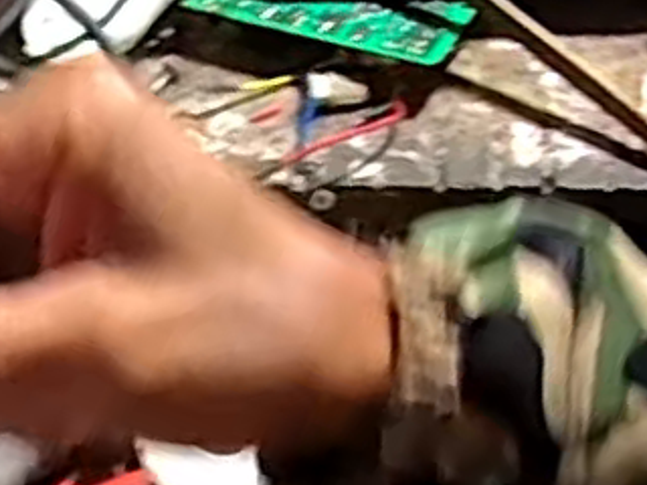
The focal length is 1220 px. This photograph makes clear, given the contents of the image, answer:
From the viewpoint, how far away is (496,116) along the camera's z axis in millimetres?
479

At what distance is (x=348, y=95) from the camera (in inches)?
19.04

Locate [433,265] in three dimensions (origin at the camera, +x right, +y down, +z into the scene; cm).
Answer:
(2.5, 0.5, 28.3)

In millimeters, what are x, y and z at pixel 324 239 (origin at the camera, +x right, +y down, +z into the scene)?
(0, -1, 273)

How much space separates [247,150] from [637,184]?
0.490 ft

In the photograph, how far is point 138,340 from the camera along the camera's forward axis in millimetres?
234

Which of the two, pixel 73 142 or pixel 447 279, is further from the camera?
pixel 447 279

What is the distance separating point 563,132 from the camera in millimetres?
470

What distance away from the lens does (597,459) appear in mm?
294

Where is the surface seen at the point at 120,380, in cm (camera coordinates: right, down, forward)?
(-3.7, 2.6, 23.1)

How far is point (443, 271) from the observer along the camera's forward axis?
0.283 metres

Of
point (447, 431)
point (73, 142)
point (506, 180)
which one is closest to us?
point (73, 142)

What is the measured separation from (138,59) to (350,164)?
0.355ft

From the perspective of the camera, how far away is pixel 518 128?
0.473 metres

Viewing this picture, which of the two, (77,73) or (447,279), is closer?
(77,73)

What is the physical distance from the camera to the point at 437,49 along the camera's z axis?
0.480 meters

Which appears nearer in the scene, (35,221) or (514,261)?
(35,221)

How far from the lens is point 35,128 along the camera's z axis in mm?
238

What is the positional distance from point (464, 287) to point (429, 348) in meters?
0.023

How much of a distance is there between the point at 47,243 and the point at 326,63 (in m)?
0.267

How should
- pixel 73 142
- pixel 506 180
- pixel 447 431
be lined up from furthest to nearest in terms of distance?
1. pixel 506 180
2. pixel 447 431
3. pixel 73 142

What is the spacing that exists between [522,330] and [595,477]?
0.166 feet
